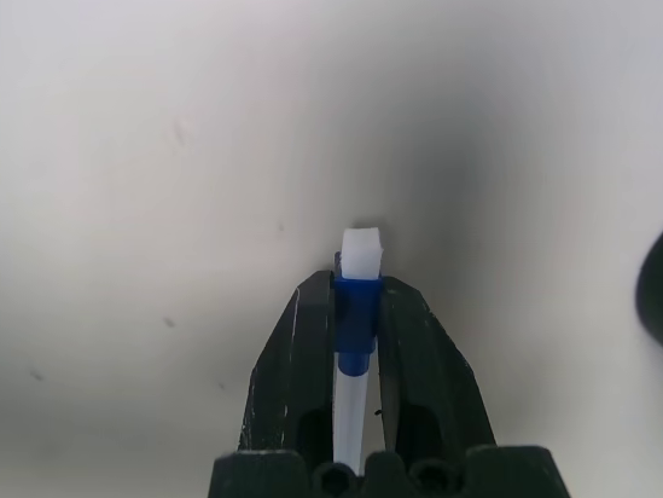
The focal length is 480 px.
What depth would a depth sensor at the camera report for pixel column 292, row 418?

Around 0.076 m.

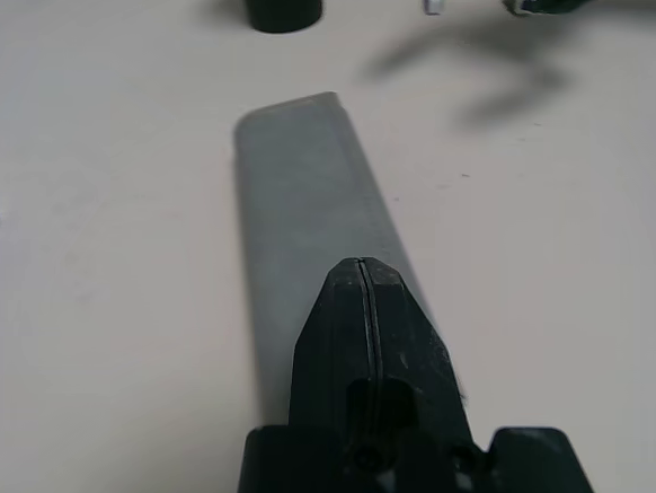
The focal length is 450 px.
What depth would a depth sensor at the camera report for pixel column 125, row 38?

Around 0.342 m.

